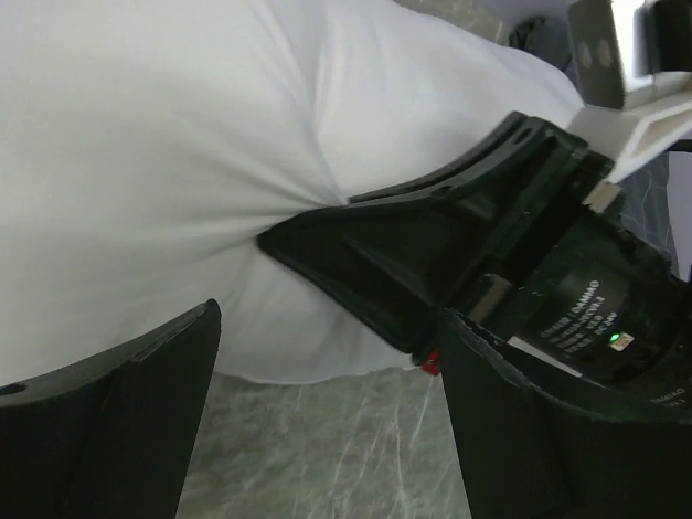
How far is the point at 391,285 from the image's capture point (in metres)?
0.172

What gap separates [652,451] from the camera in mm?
48

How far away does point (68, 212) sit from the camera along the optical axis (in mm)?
124

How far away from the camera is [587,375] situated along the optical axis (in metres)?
0.178

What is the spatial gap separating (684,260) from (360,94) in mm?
806

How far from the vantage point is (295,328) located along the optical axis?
0.656 feet

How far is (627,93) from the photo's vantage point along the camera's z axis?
147mm

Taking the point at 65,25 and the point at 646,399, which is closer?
the point at 65,25

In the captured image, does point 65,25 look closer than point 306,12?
Yes

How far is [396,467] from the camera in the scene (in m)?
0.444

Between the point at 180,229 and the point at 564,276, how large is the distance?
13.1 centimetres

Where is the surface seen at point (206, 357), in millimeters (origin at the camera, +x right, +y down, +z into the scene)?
(-44, 31, 137)

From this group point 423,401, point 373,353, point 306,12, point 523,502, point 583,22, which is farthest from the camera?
point 423,401

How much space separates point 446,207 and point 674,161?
0.854 metres

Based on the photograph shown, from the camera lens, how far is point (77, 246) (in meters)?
0.127

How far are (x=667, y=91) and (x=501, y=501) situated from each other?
0.466 feet

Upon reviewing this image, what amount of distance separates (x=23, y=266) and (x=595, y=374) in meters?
0.206

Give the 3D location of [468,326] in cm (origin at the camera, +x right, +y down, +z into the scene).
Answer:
(3.5, 1.9, 12.3)

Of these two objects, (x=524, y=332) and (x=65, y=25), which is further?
(x=524, y=332)

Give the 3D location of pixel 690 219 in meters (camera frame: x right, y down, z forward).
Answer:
(0.601, -0.070, 0.748)

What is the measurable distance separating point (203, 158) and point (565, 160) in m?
0.118

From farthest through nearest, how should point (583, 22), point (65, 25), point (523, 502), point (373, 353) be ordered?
point (373, 353) > point (583, 22) > point (65, 25) > point (523, 502)

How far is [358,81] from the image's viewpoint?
199mm
